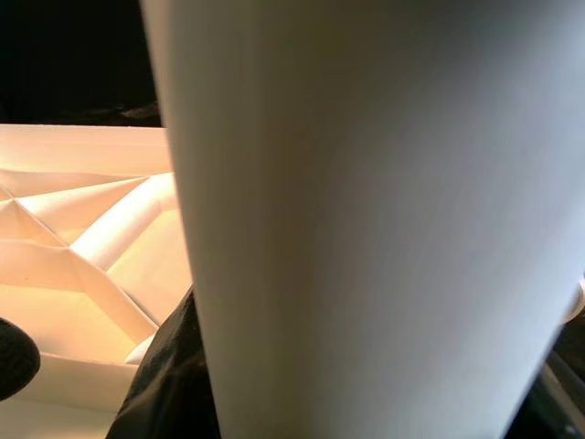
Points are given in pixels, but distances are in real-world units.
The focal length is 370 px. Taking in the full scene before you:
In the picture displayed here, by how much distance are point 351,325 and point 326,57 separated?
0.039 m

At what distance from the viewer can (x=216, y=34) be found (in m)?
0.048

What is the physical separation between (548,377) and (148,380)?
0.223 feet

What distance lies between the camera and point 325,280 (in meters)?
0.055

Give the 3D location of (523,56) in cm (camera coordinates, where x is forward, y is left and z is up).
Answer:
(4.6, -2.9, 2.0)

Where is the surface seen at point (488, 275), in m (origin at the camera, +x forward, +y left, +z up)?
(0.055, -0.029, -0.009)

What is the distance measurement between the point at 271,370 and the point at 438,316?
29mm

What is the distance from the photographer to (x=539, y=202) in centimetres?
5.2

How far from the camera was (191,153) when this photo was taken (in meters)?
0.056

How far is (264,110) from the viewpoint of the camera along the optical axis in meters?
0.049

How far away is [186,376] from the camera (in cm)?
6.1

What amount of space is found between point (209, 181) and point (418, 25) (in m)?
0.035

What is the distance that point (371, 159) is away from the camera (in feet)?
0.162

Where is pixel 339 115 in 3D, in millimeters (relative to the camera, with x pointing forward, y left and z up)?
(48, -6, 13)

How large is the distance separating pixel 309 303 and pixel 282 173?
2.1 cm

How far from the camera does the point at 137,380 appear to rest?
0.202ft

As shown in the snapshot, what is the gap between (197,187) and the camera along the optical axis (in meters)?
0.057
